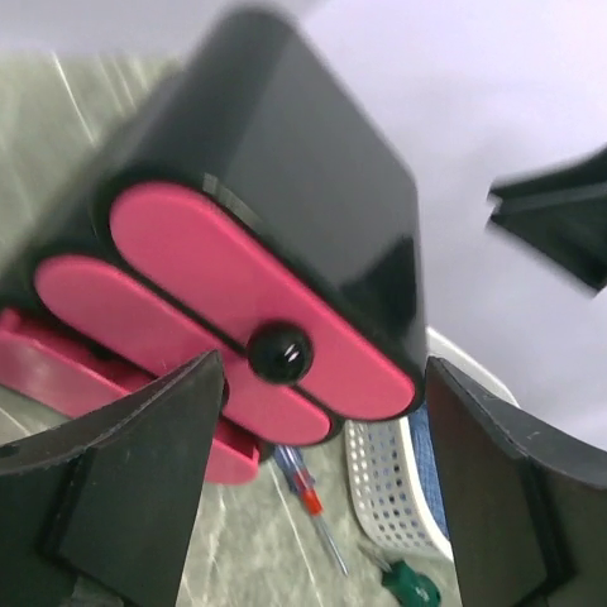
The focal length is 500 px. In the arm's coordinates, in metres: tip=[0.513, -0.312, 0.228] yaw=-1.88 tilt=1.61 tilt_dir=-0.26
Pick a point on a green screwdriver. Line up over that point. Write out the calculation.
Green screwdriver: pixel (412, 588)
Where the gripper would land: (19, 518)
Error right in the image ≈ 0.334 m
Error up in the image ≈ 0.030 m (measured in the arm's xy plane; from this camera angle, the point appears below the landing spot)
Image right, in the arm's axes = (cos(yaw), sin(yaw)) = (cos(-1.88), sin(-1.88)) = (-0.304, -0.953)
Image up, in the arm's axes = (-sin(yaw), cos(yaw)) = (0.953, -0.304)
Move = error right · image right + error up · image up = 0.334 · (-0.304, -0.953) + 0.030 · (0.953, -0.304) = (-0.073, -0.327) m
Target = tip + move = (0.513, -0.312) + (-0.073, -0.327) = (0.440, -0.639) m
Length of the move = √((-0.073)² + (-0.327)²) = 0.335 m
Lined up already (within 0.02 m)? 0.335 ≥ 0.02, so no
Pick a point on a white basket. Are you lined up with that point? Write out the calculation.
White basket: pixel (392, 512)
Where the gripper would land: (19, 518)
Error right in the image ≈ 0.263 m
Error up in the image ≈ 0.070 m
Image right, in the arm's axes = (cos(yaw), sin(yaw)) = (cos(-1.88), sin(-1.88)) = (-0.304, -0.953)
Image up, in the arm's axes = (-sin(yaw), cos(yaw)) = (0.953, -0.304)
Move = error right · image right + error up · image up = 0.263 · (-0.304, -0.953) + 0.070 · (0.953, -0.304) = (-0.013, -0.272) m
Target = tip + move = (0.513, -0.312) + (-0.013, -0.272) = (0.500, -0.584) m
Length of the move = √((-0.013)² + (-0.272)²) = 0.272 m
Lined up (within 0.02 m)? 0.272 ≥ 0.02, so no
